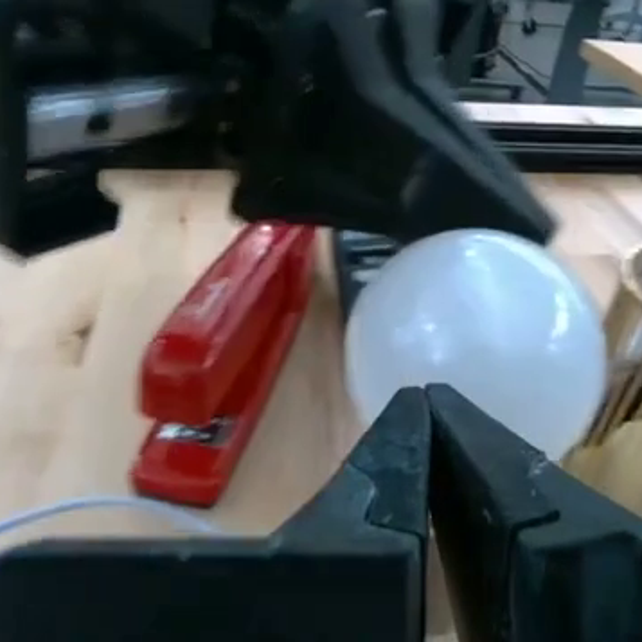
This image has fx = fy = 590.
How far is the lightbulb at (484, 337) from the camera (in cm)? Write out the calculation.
Real size ~ 5.7 cm
Edges: (353, 313), (604, 360)
Apparent size = sqrt((604 - 353)**2 + (360 - 313)**2) = 255 px
Distance from the camera = focal length * real size / apparent size = 590 * 5.7 / 255 = 13.2 cm
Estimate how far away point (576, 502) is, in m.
0.065
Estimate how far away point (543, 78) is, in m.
3.038
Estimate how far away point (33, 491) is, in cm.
23.6
